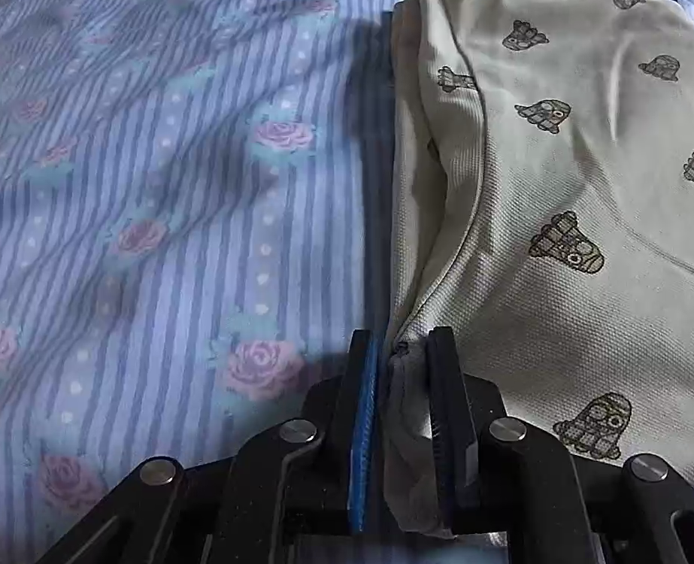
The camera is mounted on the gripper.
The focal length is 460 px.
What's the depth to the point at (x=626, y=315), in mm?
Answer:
~108 mm.
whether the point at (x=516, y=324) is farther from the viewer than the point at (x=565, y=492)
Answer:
Yes.
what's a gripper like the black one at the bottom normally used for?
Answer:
It's used for grasping and moving objects.
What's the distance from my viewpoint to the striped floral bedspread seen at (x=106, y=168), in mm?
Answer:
~164 mm.
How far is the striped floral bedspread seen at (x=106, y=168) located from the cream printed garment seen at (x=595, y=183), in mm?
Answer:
~180 mm.
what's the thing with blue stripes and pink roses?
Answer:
It's a patterned fabric sheet or bedspread.
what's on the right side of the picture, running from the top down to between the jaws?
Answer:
It's a folded piece of cream fabric with small dark printed figures.
